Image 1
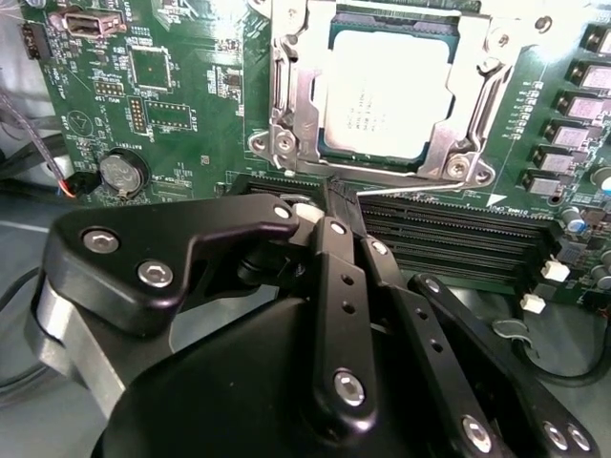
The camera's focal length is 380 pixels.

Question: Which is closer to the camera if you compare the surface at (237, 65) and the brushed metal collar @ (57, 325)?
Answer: That would be the brushed metal collar @ (57, 325).

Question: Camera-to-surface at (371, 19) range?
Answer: The camera is 12.4 centimeters from the surface at (371, 19).

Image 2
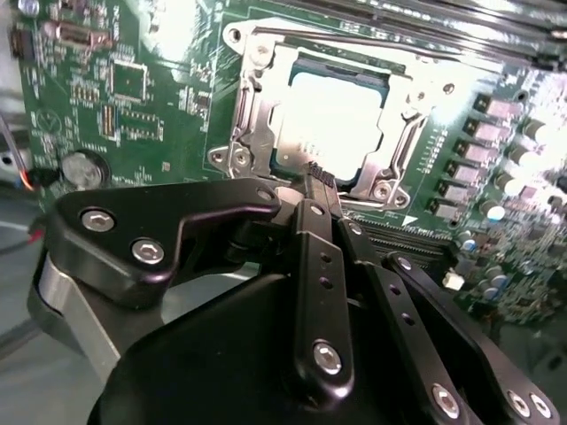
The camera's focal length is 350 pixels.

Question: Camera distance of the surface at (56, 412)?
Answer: 12.1 centimeters, roughly.

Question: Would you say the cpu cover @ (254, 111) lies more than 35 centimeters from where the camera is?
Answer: no

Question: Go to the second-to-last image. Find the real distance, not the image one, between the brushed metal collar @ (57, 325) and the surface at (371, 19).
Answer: Around 12.4 centimeters, point to point.

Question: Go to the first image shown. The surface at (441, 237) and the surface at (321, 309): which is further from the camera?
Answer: The more distant is the surface at (441, 237).

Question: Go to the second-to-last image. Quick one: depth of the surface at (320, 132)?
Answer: Estimated at 14.8 centimeters.

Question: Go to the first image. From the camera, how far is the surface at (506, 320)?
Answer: It's 17.6 centimeters away.

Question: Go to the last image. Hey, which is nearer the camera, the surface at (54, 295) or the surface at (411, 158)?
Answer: Looks like the surface at (54, 295).

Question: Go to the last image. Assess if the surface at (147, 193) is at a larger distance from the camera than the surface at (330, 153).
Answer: no

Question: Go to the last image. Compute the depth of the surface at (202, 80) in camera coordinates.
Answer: It's about 15.6 centimeters away.

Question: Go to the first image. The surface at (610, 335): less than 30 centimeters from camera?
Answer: yes

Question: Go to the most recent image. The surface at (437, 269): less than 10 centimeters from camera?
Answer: no

